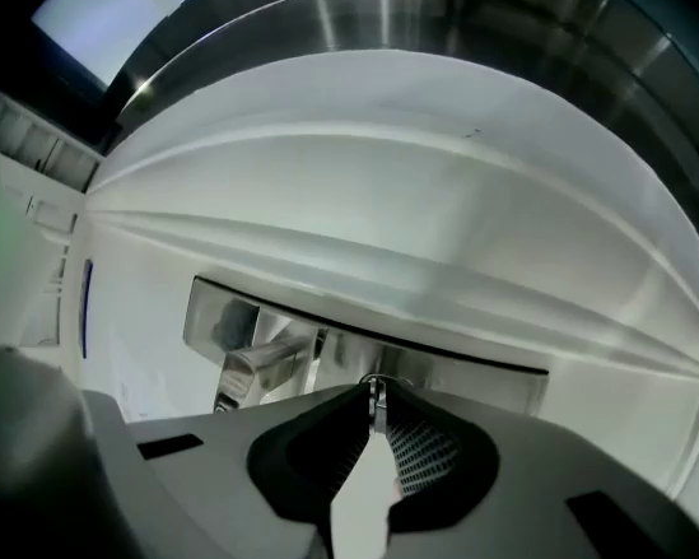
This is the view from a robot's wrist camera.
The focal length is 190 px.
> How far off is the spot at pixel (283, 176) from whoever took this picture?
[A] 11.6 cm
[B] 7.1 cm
[A] 11.6 cm
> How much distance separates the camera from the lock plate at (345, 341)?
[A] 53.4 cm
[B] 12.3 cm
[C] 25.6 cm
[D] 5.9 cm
[B] 12.3 cm
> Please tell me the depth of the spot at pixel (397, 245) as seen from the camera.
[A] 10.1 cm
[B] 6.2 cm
[A] 10.1 cm
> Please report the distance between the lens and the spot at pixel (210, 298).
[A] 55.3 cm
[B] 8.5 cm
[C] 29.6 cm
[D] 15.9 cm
[D] 15.9 cm
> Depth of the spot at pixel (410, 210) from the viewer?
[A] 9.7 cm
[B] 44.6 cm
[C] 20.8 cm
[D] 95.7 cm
[A] 9.7 cm
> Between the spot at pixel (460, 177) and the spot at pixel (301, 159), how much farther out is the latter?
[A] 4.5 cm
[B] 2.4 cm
[B] 2.4 cm
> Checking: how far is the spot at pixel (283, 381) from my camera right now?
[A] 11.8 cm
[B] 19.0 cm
[A] 11.8 cm
